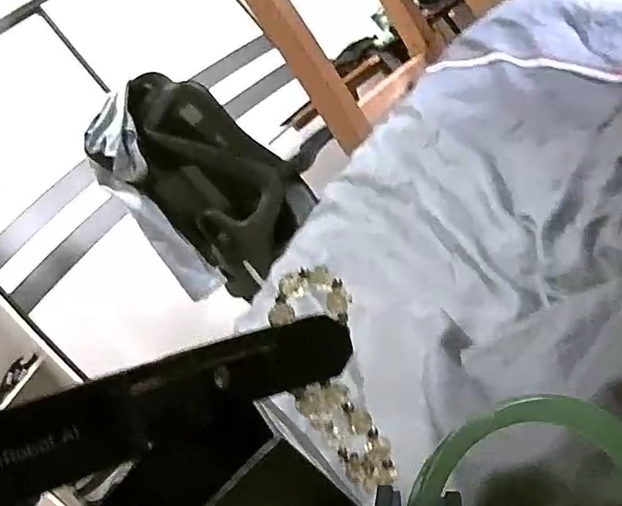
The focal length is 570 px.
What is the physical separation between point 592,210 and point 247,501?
253mm

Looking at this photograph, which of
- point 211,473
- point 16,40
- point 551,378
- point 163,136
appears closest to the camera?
point 551,378

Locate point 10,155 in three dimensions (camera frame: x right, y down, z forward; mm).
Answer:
(-1202, -435, 2028)

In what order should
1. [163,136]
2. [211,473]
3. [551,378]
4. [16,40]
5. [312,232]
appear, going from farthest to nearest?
1. [16,40]
2. [163,136]
3. [312,232]
4. [211,473]
5. [551,378]

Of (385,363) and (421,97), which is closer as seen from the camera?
(385,363)

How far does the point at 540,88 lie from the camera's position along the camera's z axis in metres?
0.477

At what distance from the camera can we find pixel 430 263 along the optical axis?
0.384 metres

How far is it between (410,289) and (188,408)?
0.262 meters

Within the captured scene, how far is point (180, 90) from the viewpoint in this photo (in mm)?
1456

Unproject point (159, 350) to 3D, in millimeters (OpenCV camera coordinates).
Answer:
(-602, 356, 2164)

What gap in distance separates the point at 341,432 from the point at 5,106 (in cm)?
238.1

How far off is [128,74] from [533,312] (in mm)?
2436

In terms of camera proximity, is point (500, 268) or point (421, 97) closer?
point (500, 268)

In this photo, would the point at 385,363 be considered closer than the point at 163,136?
Yes

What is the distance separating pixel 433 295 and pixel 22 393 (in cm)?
212.8

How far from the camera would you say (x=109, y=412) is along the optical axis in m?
0.108

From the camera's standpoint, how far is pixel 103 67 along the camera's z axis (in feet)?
7.572

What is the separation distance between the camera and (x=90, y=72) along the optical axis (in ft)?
7.466

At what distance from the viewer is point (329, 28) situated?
8.496ft

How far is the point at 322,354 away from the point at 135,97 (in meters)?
1.492

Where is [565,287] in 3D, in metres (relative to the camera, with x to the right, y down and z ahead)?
(0.134, 0.015, 0.281)

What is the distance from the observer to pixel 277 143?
2290mm

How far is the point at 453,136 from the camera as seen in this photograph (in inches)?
18.90
